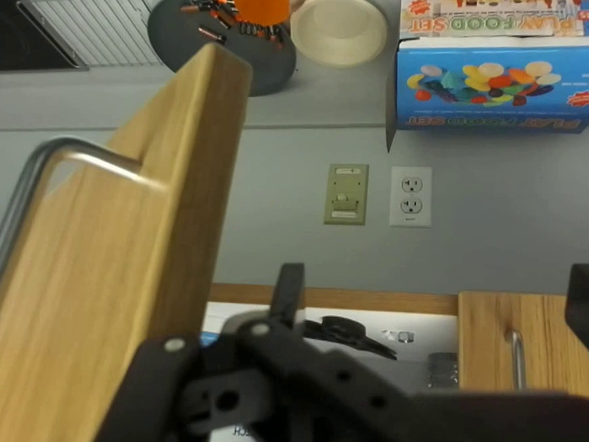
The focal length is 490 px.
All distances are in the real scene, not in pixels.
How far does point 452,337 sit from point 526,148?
52.5cm

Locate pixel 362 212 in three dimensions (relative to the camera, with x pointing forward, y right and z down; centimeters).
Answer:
(84.2, 11.9, -1.6)

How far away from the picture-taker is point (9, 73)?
109.3 cm

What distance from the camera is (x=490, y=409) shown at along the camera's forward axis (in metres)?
0.089

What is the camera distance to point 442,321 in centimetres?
39.6

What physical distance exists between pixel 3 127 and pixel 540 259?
43.85 inches

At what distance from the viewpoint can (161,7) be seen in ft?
2.694

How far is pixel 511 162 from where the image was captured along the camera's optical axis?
81.6 cm

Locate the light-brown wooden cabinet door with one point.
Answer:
[99, 267]

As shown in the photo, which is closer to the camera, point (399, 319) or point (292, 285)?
point (292, 285)

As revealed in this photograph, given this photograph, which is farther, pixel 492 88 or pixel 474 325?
pixel 492 88

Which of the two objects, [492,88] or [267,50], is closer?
[492,88]

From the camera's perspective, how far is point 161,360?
0.106 m

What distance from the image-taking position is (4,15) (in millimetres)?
923

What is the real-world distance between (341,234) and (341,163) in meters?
0.141

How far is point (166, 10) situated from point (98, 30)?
0.577ft

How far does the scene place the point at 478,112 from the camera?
700 millimetres

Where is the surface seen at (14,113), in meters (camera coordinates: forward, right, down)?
(1.128, -0.607, -0.236)

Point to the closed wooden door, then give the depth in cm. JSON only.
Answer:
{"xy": [544, 345], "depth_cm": 35.4}
